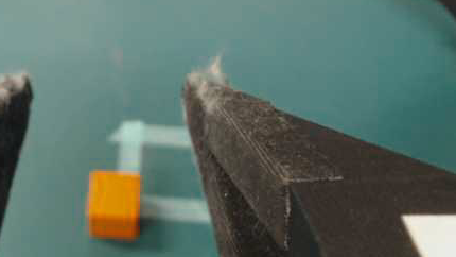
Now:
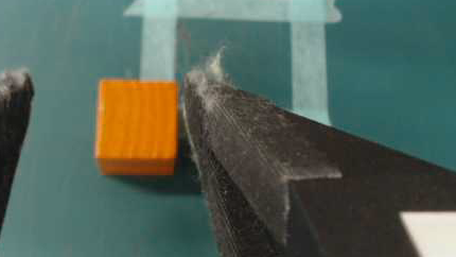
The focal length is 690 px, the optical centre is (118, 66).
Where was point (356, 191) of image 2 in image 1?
on the gripper
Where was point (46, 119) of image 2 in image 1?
[55, 200]
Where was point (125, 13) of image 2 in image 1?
[108, 138]
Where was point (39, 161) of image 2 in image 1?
[49, 226]
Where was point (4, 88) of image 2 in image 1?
on the gripper
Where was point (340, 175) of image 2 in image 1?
on the gripper
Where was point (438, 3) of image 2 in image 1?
hidden
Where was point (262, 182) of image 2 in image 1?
on the gripper
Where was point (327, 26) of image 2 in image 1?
hidden
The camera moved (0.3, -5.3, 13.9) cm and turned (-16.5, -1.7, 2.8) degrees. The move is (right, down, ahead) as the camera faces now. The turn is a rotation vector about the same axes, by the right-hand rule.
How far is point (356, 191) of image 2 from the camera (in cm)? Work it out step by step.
Match in image 1: it moves with the camera, so can't triangulate
Depth ≈ 8.4 cm
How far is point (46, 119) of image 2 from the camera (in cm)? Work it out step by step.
Match in image 1: (55, 200)
Lens distortion: small
Without the rotation = (55, 200) rotated by (16.5, 1.7, -2.8) degrees = (78, 2)
Parallax in y = 2 - 119 = -117 px
Pixels from centre = 2 - 66 = -64 px
Depth = (focal length * move down - pixels from centre * move ahead) / parallax = (690 * (-5.3) - (-64) * 13.9) / (-117) = (-3657 - (-889.6)) / (-117) = -2767.4 / (-117) = 23.7 cm
